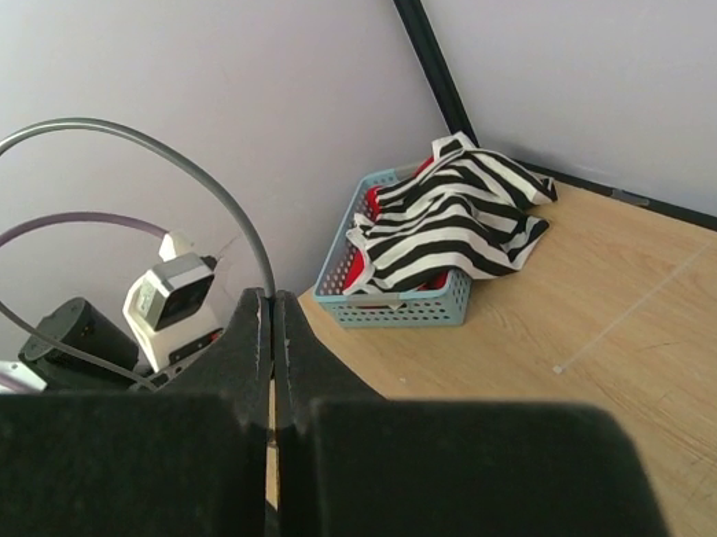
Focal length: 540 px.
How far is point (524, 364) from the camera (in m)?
0.62
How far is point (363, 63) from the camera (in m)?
0.90
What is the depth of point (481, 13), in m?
0.76
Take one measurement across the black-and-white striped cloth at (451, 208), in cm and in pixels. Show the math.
Physical size ≈ 30.0 cm
Opposite edges: (354, 223), (555, 194)
Size in pixels = √((555 - 354)² + (223 - 194)²) = 203 px
